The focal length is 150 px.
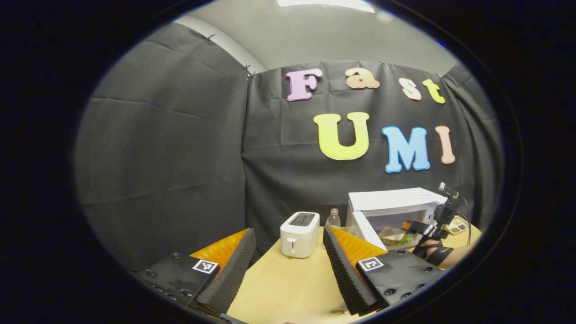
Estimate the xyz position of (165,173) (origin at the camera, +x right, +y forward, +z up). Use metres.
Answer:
(-0.555, 0.475, -0.044)

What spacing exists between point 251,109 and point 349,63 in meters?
0.94

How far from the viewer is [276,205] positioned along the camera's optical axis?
910mm

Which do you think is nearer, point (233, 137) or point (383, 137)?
point (383, 137)

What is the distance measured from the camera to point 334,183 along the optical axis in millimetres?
808

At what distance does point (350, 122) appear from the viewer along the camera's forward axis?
810 mm

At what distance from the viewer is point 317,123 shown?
34.00 inches

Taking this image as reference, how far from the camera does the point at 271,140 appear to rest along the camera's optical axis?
0.93 m

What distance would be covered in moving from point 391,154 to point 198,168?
1113 millimetres

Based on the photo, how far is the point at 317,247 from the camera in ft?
1.92

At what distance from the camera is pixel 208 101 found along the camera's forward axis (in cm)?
70.6

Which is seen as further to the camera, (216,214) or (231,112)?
(231,112)

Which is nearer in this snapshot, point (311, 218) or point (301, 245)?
point (301, 245)

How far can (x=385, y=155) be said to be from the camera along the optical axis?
28.86 inches

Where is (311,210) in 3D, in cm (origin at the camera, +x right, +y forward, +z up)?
(14.4, 83.5, -31.7)

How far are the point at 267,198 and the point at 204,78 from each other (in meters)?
1.01

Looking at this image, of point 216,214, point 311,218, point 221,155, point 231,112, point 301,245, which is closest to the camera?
point 301,245

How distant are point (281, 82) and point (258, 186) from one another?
0.94m

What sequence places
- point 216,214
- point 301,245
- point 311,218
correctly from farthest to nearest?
point 216,214 → point 311,218 → point 301,245

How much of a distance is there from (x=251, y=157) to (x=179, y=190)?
52.9 centimetres

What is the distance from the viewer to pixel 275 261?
0.48 m

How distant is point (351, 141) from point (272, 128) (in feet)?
1.73

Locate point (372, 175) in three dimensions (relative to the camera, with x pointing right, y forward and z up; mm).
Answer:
(506, 752, -71)
